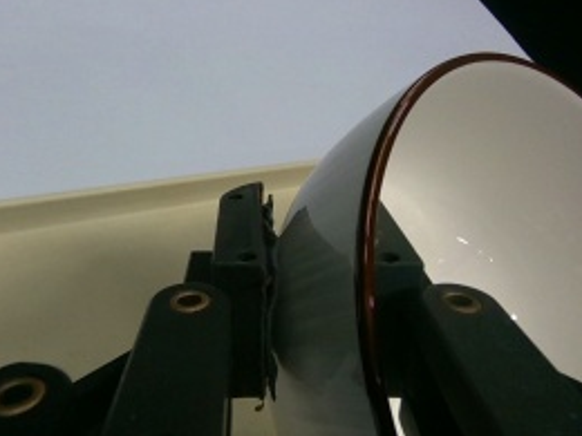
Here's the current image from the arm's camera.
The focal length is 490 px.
| pixel (352, 425) z-depth | 7.4 cm. |
| pixel (578, 155) ↔ pixel (301, 405) distance | 13.0 cm. |
| deeper object, pixel (189, 115) vs pixel (489, 157) | Pixel (189, 115). |
| pixel (578, 155) camera range | 16.3 cm. |
| pixel (189, 115)–pixel (489, 157) distance | 15.1 cm. |
| pixel (63, 432) range from camera | 5.5 cm. |
